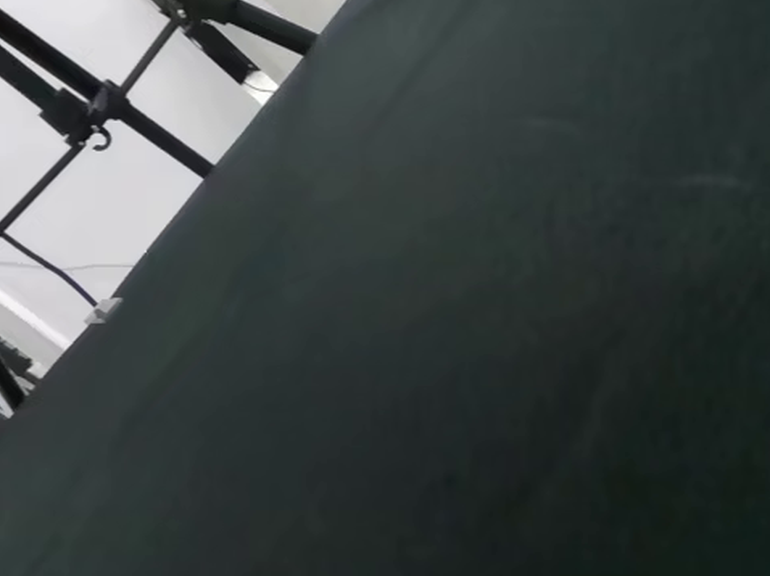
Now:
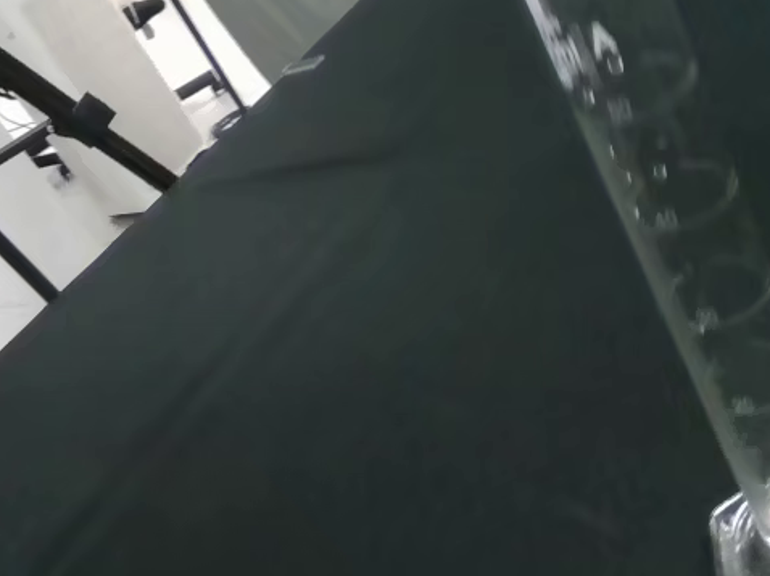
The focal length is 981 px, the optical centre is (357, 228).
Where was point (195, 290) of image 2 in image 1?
[316, 122]
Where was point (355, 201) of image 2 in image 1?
out of view
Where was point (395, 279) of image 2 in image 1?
[506, 24]
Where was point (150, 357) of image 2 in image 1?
[267, 198]
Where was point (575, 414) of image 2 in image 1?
[709, 69]
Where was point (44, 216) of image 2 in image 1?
hidden
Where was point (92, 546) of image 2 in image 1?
[186, 389]
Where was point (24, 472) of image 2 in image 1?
[150, 337]
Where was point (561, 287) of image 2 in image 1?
out of view
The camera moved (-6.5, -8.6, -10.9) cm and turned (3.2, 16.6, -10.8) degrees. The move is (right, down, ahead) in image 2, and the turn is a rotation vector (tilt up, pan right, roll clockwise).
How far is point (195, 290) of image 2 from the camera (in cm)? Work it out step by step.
In image 1: (316, 122)
Lens distortion: small
Without the rotation = (316, 122) rotated by (-3.2, -16.6, 10.8) degrees = (39, 139)
Parallax in x = 39 - 195 = -156 px
Pixels from centre = 39 - 357 = -318 px
Depth = (focal length * move right - pixels from centre * move ahead) / parallax = (981 * (-6.5) - (-318) * (-10.9)) / (-156) = (-6376.5 - 3466.2) / (-156) = -9842.7 / (-156) = 63.1 cm
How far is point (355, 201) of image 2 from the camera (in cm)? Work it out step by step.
In image 1: out of view, so can't triangulate
Estimated depth ≈ 61.7 cm
